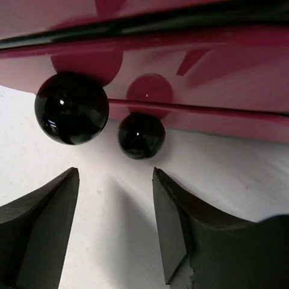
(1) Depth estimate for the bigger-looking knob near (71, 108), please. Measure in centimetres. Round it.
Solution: 9 cm
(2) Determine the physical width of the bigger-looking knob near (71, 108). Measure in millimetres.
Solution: 30 mm
